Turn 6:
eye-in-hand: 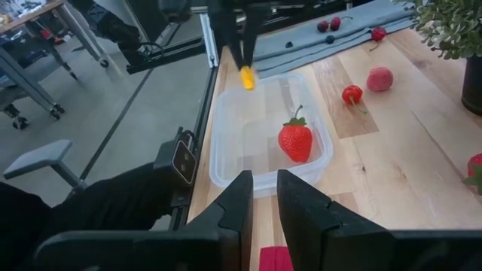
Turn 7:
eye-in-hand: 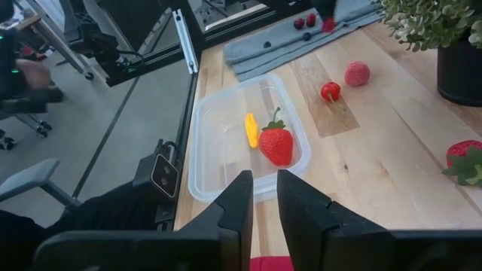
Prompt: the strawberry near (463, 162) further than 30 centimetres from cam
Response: No.

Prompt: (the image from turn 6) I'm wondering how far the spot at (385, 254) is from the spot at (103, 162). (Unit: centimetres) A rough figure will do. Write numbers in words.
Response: Two hundred twenty-seven centimetres.

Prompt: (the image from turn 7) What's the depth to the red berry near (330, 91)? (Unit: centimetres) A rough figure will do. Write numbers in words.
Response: Thirty-two centimetres.

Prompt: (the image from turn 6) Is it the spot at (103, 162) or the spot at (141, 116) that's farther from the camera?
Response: The spot at (141, 116).

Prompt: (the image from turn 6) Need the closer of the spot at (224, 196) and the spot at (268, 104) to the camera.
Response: The spot at (224, 196).

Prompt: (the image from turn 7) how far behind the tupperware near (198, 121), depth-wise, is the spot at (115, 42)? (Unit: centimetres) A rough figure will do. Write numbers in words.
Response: Thirty-three centimetres.

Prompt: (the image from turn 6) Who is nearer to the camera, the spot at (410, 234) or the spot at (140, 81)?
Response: The spot at (410, 234).

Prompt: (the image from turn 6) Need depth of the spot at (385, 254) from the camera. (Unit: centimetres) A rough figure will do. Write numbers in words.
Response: Four centimetres.

